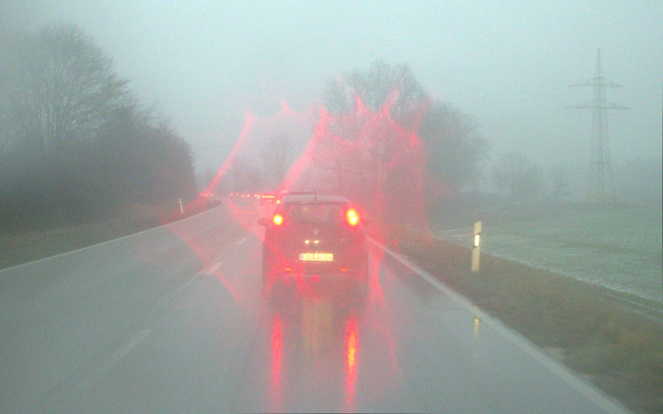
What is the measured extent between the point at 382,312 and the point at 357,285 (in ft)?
1.83

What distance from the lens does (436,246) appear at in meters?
20.9

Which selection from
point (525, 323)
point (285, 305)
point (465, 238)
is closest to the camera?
point (525, 323)

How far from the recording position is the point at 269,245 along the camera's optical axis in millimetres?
17584

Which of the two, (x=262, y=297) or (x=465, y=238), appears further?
(x=465, y=238)

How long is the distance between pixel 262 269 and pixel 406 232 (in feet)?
7.26

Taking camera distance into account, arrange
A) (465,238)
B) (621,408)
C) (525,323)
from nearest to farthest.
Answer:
1. (621,408)
2. (525,323)
3. (465,238)

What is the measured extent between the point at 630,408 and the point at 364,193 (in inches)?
379

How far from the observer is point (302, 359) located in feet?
57.2

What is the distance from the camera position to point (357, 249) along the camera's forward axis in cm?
1747

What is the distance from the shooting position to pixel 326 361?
17387mm

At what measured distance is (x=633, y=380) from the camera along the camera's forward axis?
31.2ft

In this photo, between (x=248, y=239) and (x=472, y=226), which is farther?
(x=472, y=226)

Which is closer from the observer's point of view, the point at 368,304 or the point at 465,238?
the point at 368,304

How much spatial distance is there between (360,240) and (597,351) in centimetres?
734

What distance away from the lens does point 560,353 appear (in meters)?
11.5

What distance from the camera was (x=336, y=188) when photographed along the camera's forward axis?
17584 mm

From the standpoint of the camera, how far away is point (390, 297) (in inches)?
690

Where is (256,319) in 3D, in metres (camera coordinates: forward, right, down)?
(17.51, -1.09, 1.72)

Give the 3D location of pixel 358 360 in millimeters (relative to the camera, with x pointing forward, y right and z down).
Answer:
(17418, 431, 2298)

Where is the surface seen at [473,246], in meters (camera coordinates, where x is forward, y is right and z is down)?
(20.83, 2.54, 0.77)

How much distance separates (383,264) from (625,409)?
9.18m

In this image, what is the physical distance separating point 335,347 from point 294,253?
1.51 meters
